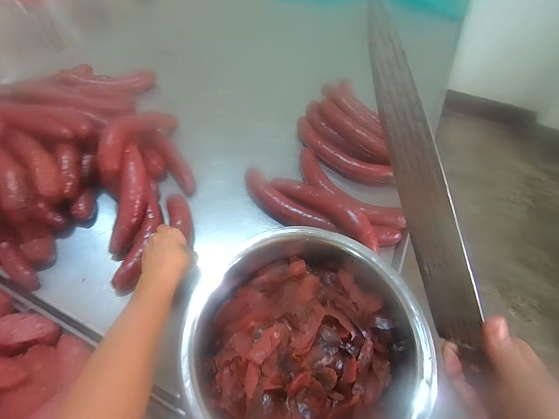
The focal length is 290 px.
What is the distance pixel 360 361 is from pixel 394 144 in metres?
0.265

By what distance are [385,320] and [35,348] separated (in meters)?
0.475

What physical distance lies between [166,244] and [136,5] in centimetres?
239.1

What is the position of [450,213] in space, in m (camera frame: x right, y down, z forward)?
(0.127, 0.003, 0.212)

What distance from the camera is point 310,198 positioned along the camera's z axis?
549 millimetres

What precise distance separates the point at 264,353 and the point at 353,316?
0.119 m

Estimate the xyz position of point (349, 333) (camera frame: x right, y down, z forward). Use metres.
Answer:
(0.086, 0.150, 0.349)

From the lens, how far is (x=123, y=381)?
0.891 ft

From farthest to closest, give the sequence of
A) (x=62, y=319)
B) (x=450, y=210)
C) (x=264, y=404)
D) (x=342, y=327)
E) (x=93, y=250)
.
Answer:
(x=93, y=250)
(x=62, y=319)
(x=342, y=327)
(x=264, y=404)
(x=450, y=210)

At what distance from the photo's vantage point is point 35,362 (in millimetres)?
380

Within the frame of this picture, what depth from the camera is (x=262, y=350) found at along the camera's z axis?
1.113 ft

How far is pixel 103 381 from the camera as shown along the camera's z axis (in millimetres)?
261

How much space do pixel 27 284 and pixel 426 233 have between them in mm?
571

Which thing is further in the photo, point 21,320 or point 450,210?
point 21,320

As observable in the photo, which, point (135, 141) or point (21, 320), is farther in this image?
point (135, 141)

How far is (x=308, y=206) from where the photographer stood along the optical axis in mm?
549

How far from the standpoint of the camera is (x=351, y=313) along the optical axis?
0.371 metres

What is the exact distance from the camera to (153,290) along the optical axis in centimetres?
35.3

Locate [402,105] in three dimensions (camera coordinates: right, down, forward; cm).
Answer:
(9.0, -7.5, 21.0)

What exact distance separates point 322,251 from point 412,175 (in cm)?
27.6

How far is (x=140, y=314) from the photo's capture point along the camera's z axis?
324mm

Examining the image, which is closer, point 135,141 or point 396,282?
point 396,282

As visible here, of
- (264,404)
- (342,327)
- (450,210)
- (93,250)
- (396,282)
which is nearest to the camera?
(450,210)
